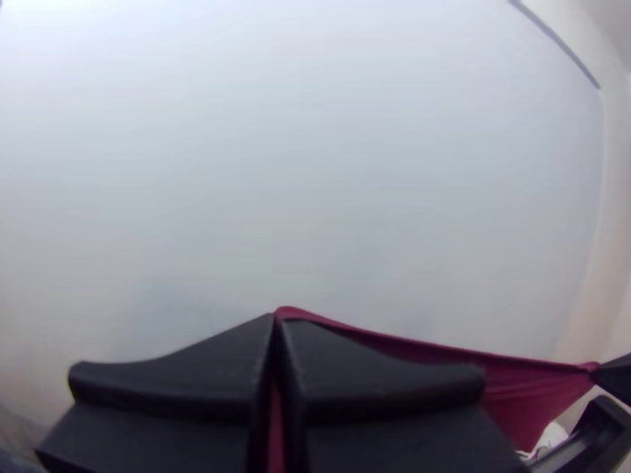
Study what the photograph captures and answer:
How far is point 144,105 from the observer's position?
265 millimetres

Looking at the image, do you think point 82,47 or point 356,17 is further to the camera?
point 356,17

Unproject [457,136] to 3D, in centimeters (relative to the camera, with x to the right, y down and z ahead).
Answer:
(20.7, -14.2, 38.2)

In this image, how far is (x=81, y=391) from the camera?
0.033m

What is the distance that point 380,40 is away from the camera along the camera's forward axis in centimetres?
33.7

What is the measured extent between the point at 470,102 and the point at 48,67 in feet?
1.924

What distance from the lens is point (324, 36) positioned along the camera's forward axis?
0.315 m

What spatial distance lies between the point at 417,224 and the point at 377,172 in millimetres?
86

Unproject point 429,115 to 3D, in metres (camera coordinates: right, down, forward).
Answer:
(0.158, -0.162, 0.365)

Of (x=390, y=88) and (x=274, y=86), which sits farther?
(x=390, y=88)

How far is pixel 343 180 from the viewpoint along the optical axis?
33.7cm

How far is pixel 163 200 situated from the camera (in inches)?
11.11

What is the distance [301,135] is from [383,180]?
0.110 metres

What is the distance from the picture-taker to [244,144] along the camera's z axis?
0.989ft

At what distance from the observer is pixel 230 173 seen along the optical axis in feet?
0.985

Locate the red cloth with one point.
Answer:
(525, 390)

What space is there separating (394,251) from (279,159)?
0.580ft

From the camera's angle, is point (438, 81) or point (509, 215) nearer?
point (438, 81)
